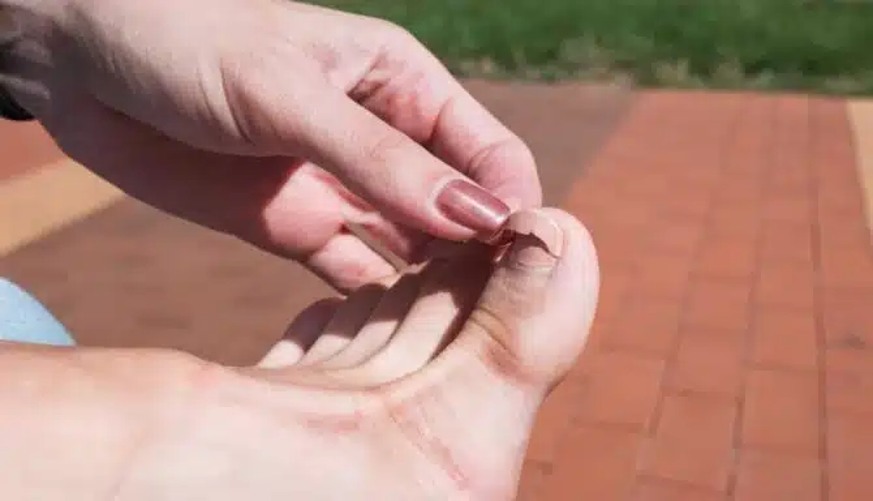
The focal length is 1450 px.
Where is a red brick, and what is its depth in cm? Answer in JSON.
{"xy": [693, 441], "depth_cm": 158.7}
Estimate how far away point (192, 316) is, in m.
1.990
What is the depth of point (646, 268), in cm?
204.9
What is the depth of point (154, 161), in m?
1.325
